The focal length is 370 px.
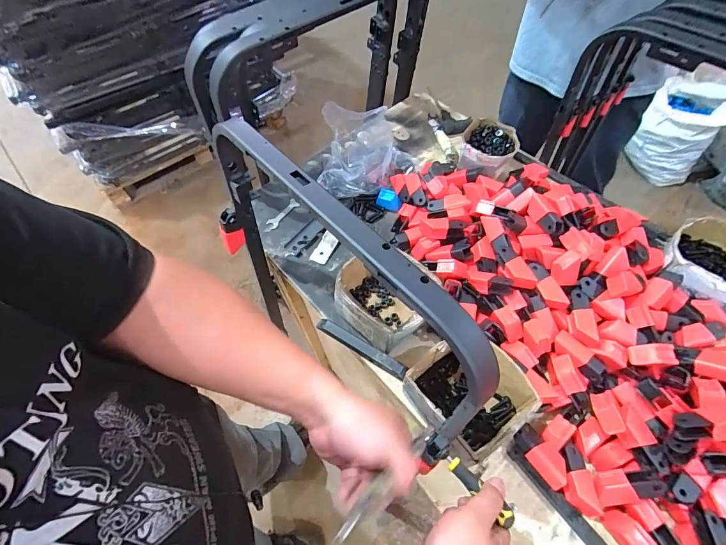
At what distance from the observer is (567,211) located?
2.151 feet

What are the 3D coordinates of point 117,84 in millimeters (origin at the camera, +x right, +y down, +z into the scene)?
(-1072, -818, 1611)

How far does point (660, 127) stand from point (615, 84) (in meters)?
1.411

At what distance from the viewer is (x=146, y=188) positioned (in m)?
1.935

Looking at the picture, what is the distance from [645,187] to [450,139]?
5.589ft

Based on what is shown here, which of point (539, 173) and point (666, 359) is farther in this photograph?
point (539, 173)

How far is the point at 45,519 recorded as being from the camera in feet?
0.681

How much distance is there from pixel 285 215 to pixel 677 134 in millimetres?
2061

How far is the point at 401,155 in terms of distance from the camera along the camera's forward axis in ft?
2.825

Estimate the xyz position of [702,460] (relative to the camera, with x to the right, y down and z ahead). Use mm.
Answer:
(447, 247, 486)

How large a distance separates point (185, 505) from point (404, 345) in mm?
419

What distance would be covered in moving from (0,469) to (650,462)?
0.669m

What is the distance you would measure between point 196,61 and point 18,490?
0.696m

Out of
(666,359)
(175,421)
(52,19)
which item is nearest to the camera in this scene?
(175,421)

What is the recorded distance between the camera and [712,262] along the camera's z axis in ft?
2.226

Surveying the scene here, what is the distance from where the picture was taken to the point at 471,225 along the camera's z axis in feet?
2.362

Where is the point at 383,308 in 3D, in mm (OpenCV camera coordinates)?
(38, 66, 673)

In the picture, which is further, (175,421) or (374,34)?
(374,34)

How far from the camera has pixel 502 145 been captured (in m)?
0.813

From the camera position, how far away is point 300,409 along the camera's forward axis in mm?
367

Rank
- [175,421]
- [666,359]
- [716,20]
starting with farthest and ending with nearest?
[716,20], [666,359], [175,421]

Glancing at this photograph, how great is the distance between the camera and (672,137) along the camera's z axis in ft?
5.966

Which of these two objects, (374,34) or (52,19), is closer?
(374,34)
